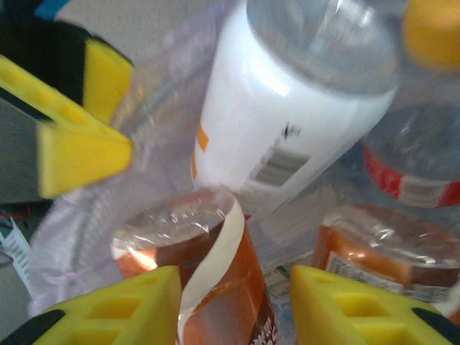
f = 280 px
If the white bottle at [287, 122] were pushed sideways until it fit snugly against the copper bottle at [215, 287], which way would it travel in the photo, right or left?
left
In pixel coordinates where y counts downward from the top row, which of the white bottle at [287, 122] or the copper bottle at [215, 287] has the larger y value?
the copper bottle
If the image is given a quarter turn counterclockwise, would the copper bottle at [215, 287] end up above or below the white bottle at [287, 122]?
below
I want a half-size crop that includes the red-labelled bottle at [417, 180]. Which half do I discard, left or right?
left
